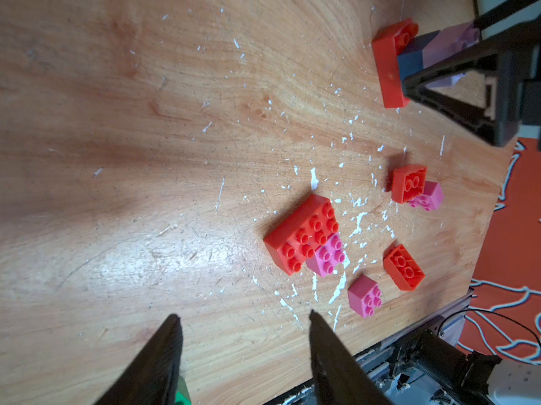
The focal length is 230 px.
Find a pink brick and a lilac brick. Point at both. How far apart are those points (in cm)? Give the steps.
Pink brick: at (365, 293), depth ≈ 26.5 cm
Lilac brick: at (430, 200), depth ≈ 27.0 cm
Difference in the image plane ≈ 13.0 cm
Depth difference = 27.0 - 26.5 = 0.5 cm
Straight-line distance = √(difference in the image plane² + depth difference²) = √(13.0² + 0.5²) = 13.0 cm
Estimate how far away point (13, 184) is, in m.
0.106
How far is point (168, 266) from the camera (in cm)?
15.3
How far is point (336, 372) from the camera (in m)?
0.067
